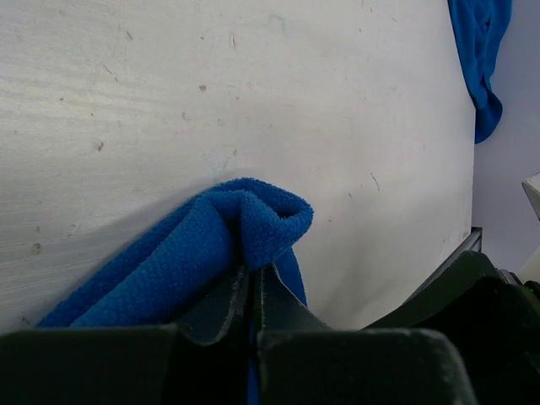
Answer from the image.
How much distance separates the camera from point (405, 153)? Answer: 12.8 inches
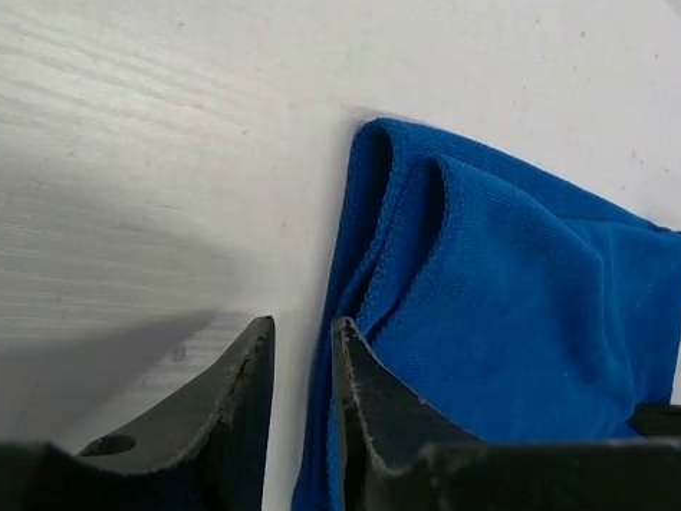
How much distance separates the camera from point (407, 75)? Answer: 7.6 inches
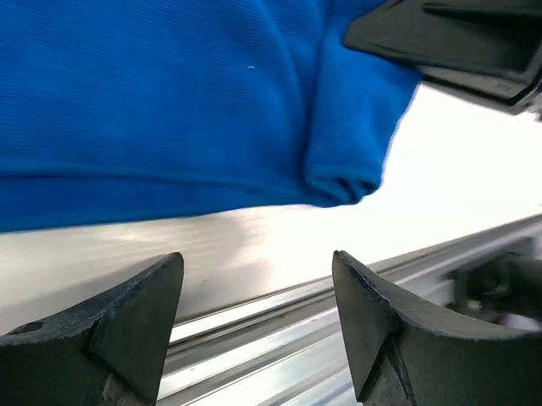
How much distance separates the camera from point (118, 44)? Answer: 4.7 inches
